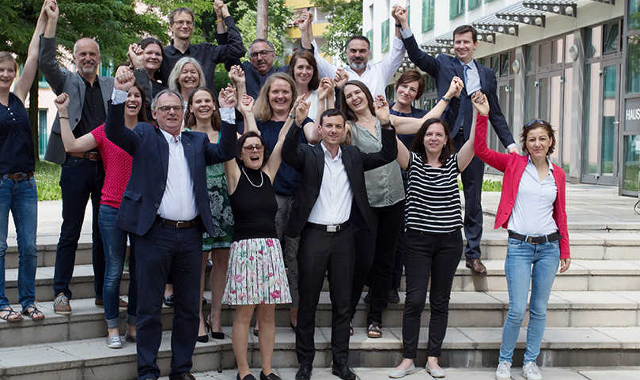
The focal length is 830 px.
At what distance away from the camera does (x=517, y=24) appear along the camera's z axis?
67.5 ft

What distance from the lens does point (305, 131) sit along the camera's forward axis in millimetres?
6287

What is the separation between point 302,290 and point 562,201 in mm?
2002

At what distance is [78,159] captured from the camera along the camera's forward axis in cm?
601

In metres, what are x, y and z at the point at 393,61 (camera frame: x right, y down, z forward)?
(0.62, -1.09, 7.05)

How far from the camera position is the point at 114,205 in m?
5.81

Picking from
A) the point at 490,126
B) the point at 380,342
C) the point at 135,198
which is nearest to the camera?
the point at 135,198

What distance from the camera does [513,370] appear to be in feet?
20.9

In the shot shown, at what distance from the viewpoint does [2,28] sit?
59.9 feet

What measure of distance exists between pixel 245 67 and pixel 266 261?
212 cm

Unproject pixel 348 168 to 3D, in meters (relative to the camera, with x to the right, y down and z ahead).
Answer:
(0.20, -0.15, 6.00)

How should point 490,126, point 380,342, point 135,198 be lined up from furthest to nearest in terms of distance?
point 490,126, point 380,342, point 135,198

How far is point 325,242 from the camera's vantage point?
19.3ft

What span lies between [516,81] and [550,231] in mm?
15901

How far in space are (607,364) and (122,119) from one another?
4.10 meters

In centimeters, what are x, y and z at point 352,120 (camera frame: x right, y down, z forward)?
(25, -53, 634)

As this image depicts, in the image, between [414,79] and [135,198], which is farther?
[414,79]

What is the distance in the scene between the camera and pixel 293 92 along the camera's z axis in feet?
20.4

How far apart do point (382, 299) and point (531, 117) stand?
1491 centimetres

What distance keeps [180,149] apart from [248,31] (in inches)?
1803

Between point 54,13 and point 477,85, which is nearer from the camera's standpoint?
point 54,13

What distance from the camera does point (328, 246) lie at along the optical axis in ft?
19.3
